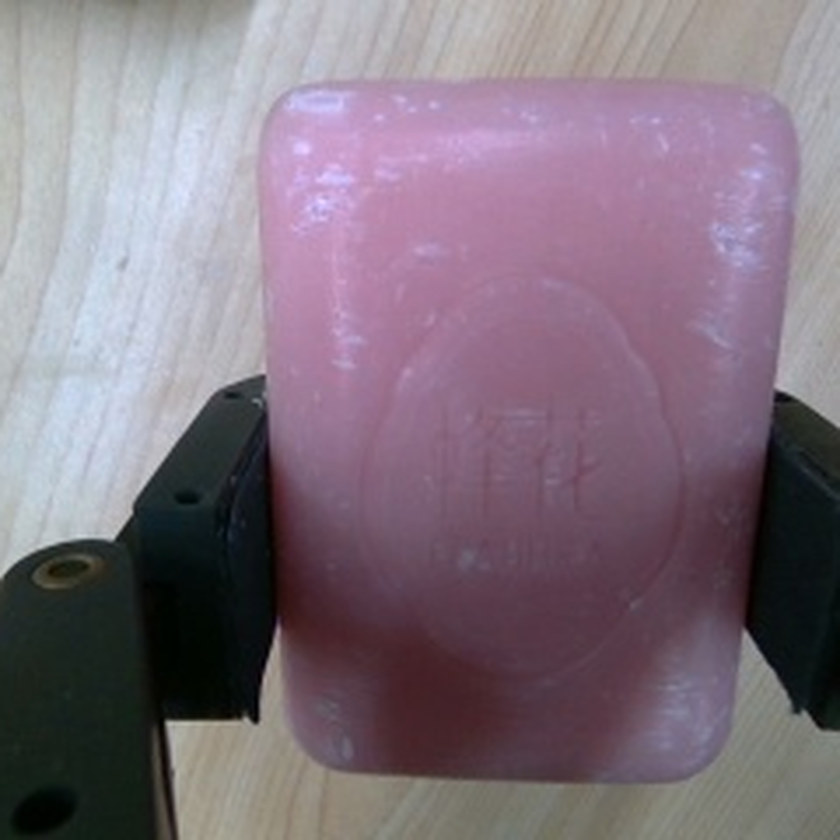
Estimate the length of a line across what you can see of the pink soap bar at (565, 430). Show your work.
Physical size ≈ 4.6 cm
Opposite edges: (271, 430), (764, 430)
Size in pixels = 764 - 271 = 493 px
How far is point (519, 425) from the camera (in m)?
0.067
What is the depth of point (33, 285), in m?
0.155
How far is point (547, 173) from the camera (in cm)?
6.3
